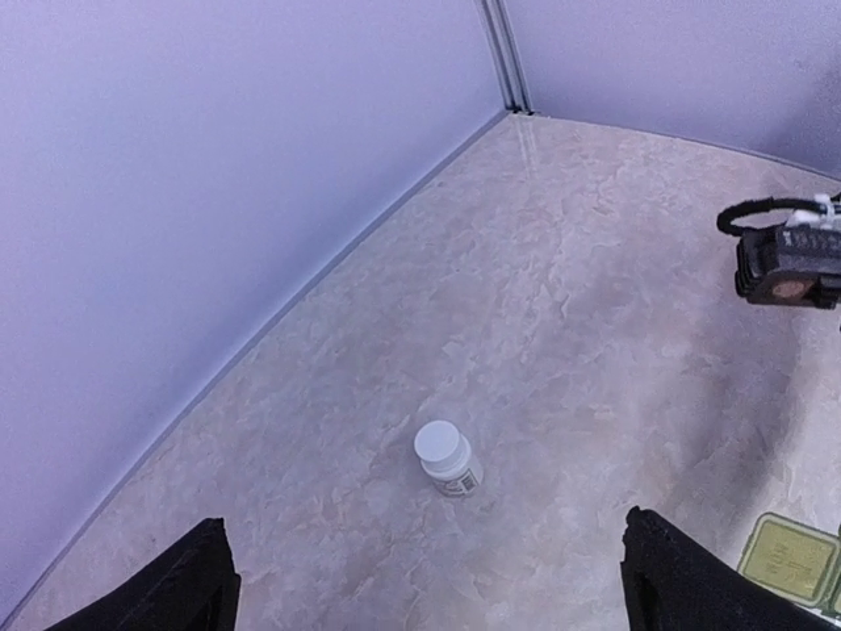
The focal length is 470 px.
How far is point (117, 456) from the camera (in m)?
0.43
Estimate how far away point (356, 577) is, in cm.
28.4
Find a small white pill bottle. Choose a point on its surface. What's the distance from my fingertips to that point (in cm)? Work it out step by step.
Where the fingertips would meet: pixel (427, 546), depth ≈ 9.4 cm
Small white pill bottle: pixel (442, 447), depth ≈ 26.9 cm
Forward = object depth - fingertip depth = 26.9 - 9.4 = 17.5 cm
Right of the fingertips ≈ 1.1 cm
Down from the fingertips ≈ 2.7 cm
Total distance = sqrt(forward^2 + right^2 + down^2) = sqrt(17.5^2 + 1.1^2 + 2.7^2) = 17.7 cm
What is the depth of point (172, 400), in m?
0.47
